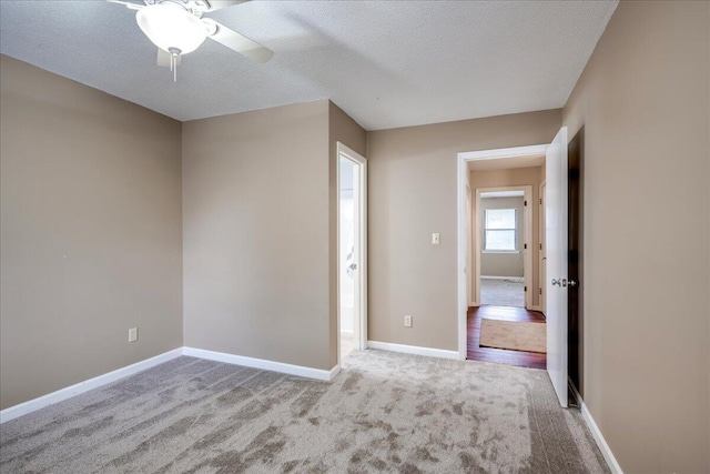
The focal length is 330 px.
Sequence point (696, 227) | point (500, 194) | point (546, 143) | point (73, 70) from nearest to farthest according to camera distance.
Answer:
1. point (696, 227)
2. point (73, 70)
3. point (546, 143)
4. point (500, 194)

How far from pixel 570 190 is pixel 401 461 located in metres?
2.37

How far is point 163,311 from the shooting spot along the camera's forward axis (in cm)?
331

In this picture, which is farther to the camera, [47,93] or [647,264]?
[47,93]

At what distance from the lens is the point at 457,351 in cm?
334

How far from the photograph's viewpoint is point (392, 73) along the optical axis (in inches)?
94.6

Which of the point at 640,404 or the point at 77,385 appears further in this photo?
the point at 77,385

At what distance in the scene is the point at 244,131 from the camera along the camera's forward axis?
10.5 feet

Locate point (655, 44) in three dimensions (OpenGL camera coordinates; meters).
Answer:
(1.20, 0.77, -1.32)

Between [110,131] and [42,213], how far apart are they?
0.87 metres

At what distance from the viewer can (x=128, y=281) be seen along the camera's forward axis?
298cm

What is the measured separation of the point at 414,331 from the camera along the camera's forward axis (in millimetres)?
3514

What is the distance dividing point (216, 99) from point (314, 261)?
167 centimetres

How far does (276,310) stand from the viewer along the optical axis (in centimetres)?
308

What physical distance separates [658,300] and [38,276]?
11.9ft

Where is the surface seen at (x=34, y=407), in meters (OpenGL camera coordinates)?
(-2.26, -1.21, -2.32)

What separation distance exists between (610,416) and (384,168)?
2756 millimetres

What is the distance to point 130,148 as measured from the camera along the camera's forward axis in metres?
3.00

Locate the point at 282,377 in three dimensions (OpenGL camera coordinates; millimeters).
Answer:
(-647, -1254, -2928)

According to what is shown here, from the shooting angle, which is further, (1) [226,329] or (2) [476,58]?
(1) [226,329]

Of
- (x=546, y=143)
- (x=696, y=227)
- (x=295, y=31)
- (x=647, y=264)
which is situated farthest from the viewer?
(x=546, y=143)

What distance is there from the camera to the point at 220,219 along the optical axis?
3.32 m

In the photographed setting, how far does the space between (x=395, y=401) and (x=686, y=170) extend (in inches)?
85.1
